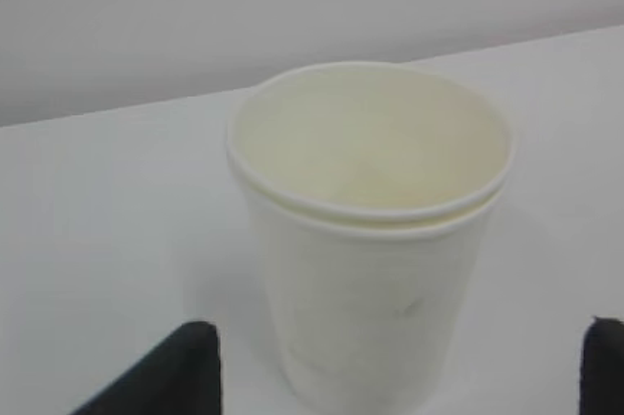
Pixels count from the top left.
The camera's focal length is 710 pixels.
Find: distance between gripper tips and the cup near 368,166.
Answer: 104 millimeters.
